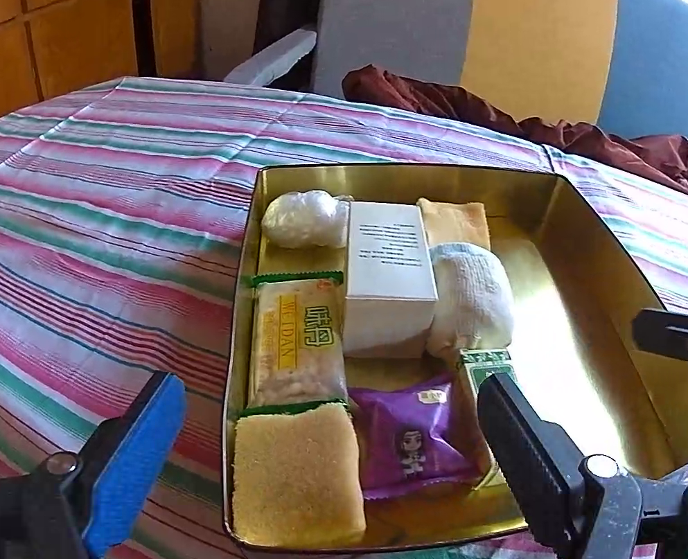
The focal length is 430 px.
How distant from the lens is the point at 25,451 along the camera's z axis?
7.45 inches

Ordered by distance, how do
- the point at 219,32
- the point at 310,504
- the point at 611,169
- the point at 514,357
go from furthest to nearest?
1. the point at 219,32
2. the point at 611,169
3. the point at 514,357
4. the point at 310,504

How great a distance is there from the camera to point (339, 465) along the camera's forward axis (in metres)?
0.174

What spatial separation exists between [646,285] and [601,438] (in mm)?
114

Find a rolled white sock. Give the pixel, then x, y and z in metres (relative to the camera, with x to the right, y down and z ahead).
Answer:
(472,300), at (0.074, 0.013, 0.240)

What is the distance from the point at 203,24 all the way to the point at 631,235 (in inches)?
56.37

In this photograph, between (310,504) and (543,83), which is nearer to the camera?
(310,504)

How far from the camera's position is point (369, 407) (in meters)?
0.208

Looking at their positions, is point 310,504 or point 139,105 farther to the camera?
point 139,105

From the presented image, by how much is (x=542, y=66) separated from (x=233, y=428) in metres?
1.055

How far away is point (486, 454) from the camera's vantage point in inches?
7.21

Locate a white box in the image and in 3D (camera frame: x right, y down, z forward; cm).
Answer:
(389, 279), at (2.5, 0.0, 23.8)

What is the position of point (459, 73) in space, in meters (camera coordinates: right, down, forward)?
(0.290, -0.504, 0.937)

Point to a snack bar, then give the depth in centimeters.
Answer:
[294,341], 24.1 centimeters

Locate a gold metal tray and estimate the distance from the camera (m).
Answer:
(595, 258), 0.311 m

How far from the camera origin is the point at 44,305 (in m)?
0.271

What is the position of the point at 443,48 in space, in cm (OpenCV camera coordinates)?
(24.9, -56.2, 91.1)

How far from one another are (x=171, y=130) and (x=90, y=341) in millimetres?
333

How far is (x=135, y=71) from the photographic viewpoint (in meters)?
0.992

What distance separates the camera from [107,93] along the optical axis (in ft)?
1.915

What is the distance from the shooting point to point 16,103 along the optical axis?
62.7 cm
